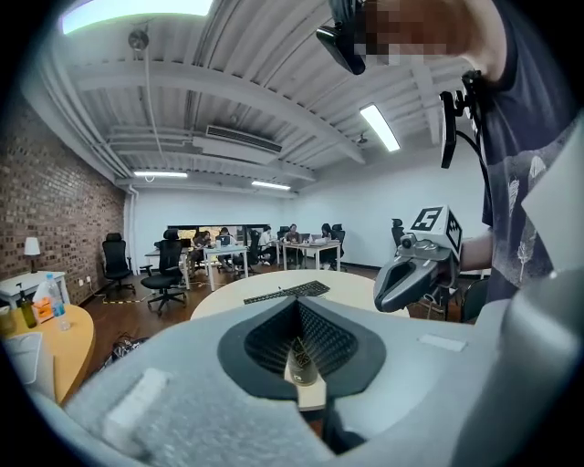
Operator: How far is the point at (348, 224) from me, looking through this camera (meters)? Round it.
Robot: about 3.4 metres
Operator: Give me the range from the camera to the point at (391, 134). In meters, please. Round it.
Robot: about 1.5 metres
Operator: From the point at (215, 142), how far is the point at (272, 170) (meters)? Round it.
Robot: about 1.7 metres
